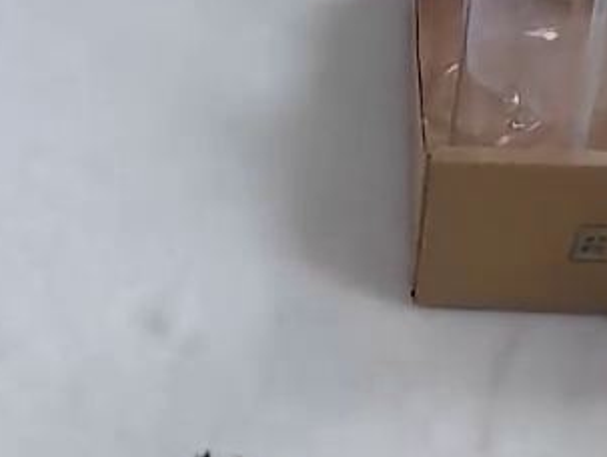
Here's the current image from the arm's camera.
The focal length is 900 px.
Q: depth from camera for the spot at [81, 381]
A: 8.6in
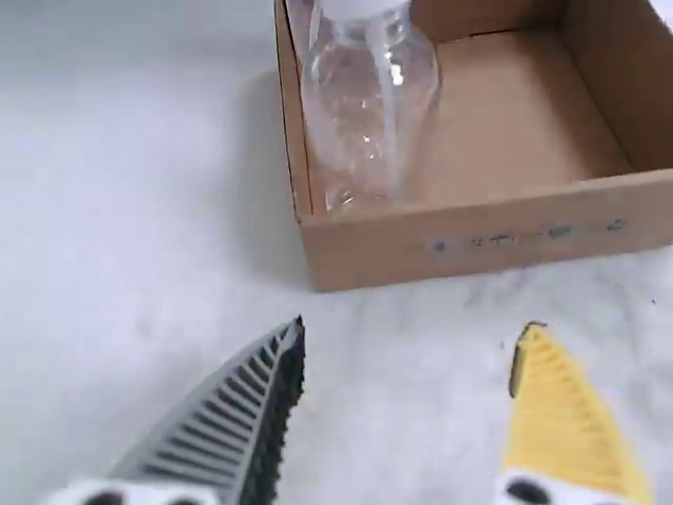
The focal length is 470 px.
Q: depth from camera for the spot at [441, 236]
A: 7.3in
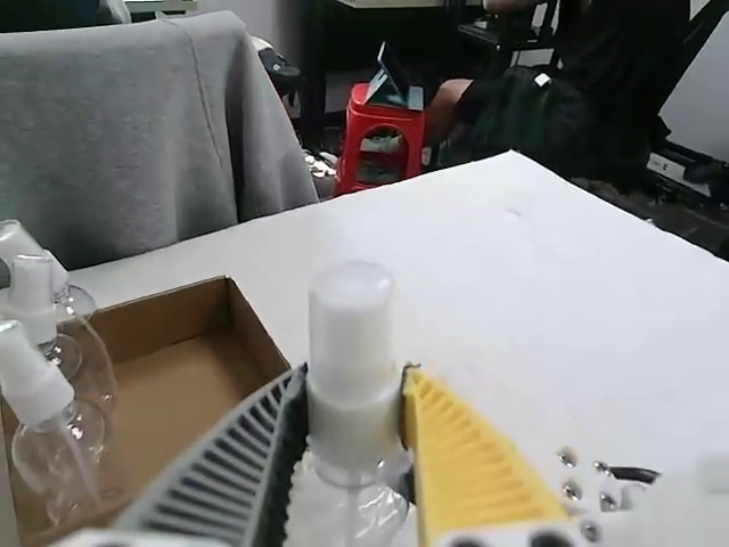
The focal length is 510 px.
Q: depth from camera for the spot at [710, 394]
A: 16.3in
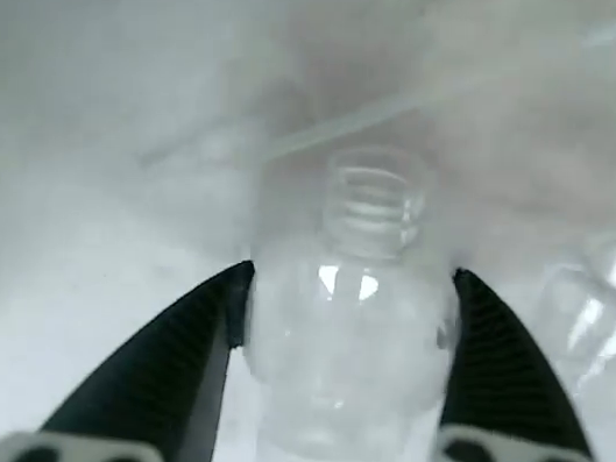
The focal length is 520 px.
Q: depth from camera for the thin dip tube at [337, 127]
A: 4.6in
